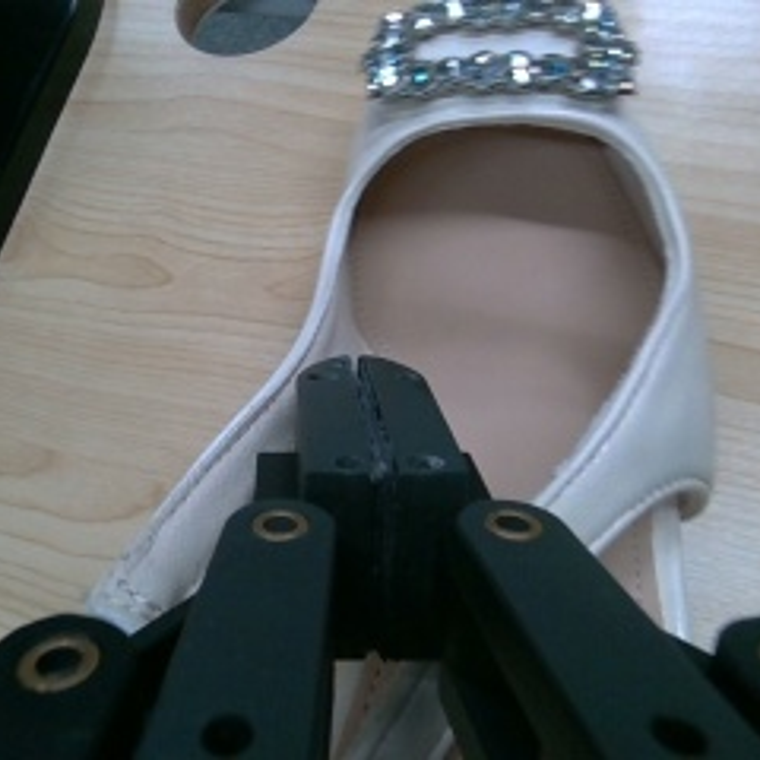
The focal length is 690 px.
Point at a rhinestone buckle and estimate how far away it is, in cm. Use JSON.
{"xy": [587, 74], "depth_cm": 15.8}
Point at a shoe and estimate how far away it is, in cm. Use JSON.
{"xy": [508, 261], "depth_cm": 17.4}
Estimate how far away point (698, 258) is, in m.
0.166
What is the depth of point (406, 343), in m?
0.174
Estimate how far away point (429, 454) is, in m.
0.085
